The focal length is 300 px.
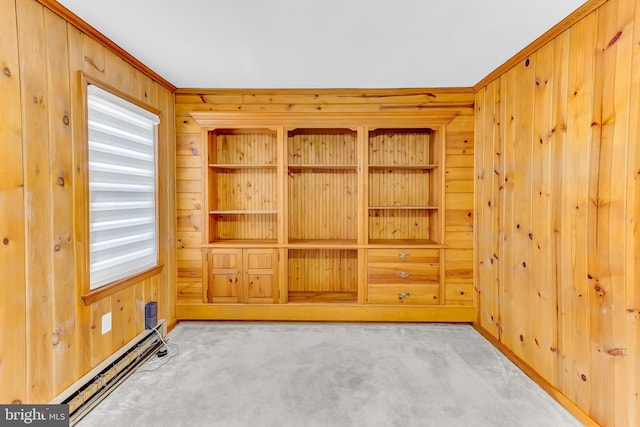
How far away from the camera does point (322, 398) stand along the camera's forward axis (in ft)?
6.11

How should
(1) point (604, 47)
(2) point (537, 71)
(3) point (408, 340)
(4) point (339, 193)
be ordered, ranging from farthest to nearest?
(4) point (339, 193), (3) point (408, 340), (2) point (537, 71), (1) point (604, 47)

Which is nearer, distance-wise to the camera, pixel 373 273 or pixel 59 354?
pixel 59 354

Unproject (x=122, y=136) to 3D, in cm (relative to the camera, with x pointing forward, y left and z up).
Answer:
(220, 147, 57)

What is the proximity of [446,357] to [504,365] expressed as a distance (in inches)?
16.0

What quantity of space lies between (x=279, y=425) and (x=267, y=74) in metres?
2.60

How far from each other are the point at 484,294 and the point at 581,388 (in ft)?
3.73

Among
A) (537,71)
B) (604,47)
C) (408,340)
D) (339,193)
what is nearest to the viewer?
(604,47)

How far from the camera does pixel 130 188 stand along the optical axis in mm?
2270

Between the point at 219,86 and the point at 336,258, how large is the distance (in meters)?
2.18

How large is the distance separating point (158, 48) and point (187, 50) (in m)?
0.20

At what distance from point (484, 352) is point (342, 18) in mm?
2697

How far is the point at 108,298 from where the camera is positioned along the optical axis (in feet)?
6.84

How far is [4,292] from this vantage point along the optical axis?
1.41 metres

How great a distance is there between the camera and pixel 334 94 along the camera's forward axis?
3.01 metres

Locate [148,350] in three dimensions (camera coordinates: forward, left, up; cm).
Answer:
(238, 138, -110)

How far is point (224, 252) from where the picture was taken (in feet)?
9.82

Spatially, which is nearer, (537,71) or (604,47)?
(604,47)

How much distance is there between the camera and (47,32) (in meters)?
1.64

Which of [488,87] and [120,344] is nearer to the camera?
[120,344]

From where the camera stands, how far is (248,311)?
9.86ft

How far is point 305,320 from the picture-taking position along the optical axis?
3.00 m

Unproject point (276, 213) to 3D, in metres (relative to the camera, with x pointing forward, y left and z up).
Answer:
(3.13, 0.46, 0.00)
